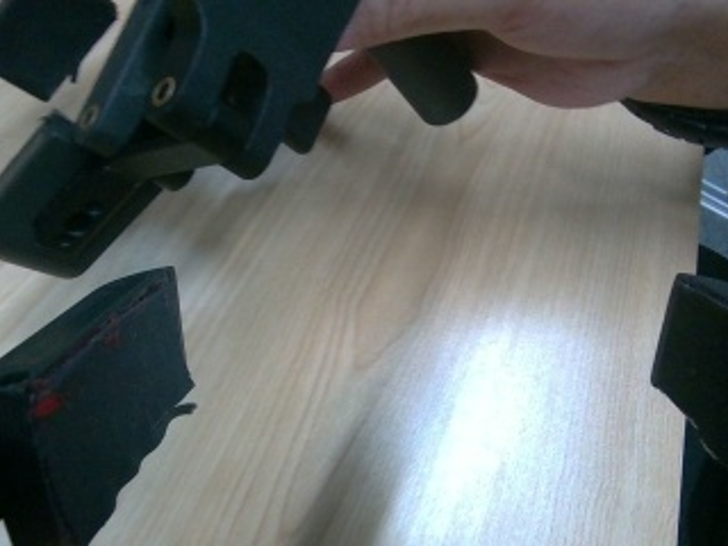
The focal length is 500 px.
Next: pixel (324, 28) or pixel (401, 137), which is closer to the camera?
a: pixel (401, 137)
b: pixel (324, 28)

b

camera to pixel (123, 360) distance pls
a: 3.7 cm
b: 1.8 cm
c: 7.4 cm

c

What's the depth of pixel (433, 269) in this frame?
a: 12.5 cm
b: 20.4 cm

b

